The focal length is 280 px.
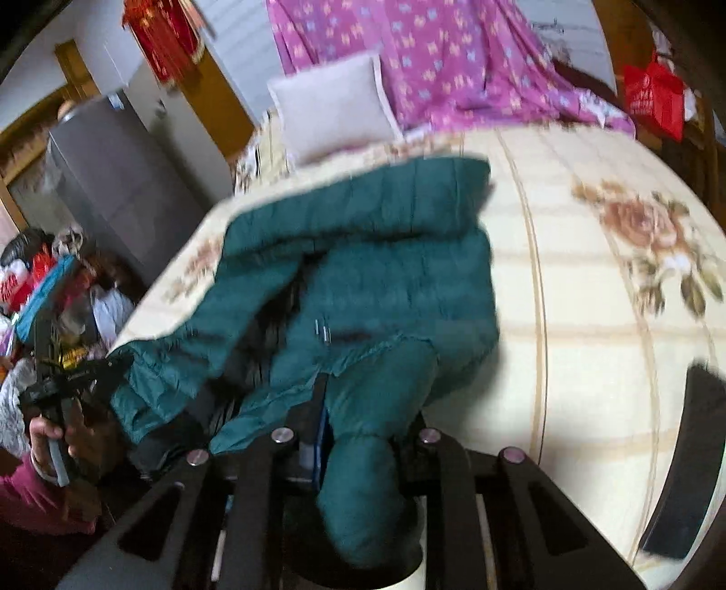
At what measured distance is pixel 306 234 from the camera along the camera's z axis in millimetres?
349

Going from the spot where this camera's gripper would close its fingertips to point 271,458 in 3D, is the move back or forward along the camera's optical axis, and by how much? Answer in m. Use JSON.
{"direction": "back", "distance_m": 0.063}

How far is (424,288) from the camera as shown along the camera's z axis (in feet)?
0.816

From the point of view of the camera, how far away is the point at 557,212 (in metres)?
0.273

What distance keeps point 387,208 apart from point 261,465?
307 mm

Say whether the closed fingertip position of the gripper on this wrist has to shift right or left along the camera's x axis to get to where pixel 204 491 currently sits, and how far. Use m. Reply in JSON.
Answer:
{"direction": "left", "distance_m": 0.039}

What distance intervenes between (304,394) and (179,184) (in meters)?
1.697

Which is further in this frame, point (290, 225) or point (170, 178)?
point (170, 178)

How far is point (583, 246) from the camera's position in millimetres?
225

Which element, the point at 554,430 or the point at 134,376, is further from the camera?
the point at 134,376

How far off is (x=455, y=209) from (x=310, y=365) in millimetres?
227

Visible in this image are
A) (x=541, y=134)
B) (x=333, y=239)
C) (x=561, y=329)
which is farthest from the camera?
(x=541, y=134)

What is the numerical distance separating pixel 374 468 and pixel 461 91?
110.5 centimetres

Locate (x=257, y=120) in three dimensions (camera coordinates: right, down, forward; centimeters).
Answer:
(-49.7, -101.3, 117.7)

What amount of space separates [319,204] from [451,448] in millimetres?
358

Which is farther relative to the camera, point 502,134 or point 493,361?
point 502,134

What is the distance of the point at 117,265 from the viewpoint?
1.113 m

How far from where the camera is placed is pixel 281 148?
3.263 ft

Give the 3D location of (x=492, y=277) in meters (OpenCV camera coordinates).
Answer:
(0.146, -0.033, 0.257)

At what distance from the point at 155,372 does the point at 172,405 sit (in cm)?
6.6

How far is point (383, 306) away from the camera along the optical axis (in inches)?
10.08

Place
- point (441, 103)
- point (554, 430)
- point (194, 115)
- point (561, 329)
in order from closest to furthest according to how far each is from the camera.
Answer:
point (554, 430), point (561, 329), point (441, 103), point (194, 115)

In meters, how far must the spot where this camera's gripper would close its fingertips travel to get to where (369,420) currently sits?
0.051

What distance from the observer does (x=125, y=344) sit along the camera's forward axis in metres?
0.302

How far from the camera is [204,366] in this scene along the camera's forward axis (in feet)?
0.983

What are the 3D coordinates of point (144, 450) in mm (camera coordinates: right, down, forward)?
(-199, 136, 188)

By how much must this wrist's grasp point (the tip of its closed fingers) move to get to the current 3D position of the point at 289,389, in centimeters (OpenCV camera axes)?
(-5.4, 3.2, 10.1)
